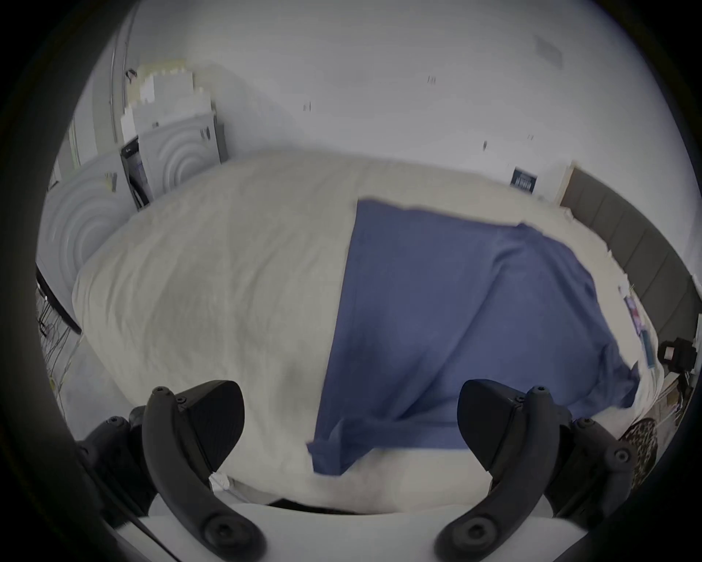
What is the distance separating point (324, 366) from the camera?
201mm

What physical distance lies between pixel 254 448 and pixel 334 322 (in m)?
0.162

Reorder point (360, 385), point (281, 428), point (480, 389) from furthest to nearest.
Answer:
point (360, 385)
point (281, 428)
point (480, 389)

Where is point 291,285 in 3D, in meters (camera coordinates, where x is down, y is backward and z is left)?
(0.005, -0.274, 0.081)

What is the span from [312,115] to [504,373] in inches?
51.33

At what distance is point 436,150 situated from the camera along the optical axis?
898 mm

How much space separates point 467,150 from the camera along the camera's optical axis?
2.794ft

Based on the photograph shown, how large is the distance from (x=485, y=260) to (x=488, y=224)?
17.6 centimetres

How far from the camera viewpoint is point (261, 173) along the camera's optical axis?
25.26 inches

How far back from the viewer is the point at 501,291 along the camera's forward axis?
28.2 centimetres

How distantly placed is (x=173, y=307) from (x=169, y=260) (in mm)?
139

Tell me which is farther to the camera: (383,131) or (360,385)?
(383,131)

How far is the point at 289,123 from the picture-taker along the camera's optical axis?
93.0 cm

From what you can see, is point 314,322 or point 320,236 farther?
point 320,236

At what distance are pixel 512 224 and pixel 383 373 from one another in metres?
0.562

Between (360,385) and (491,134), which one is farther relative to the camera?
(491,134)

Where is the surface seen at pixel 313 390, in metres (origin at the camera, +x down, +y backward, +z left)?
(0.106, -0.182, 0.038)

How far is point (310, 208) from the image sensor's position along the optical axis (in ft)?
1.400

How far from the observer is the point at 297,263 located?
30.5 cm

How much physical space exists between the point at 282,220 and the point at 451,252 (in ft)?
1.079

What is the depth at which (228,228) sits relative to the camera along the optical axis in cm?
37.1

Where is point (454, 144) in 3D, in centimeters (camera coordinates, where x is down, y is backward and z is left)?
(-72.2, -85.1, -53.9)

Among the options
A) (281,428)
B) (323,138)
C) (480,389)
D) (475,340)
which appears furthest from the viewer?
(323,138)
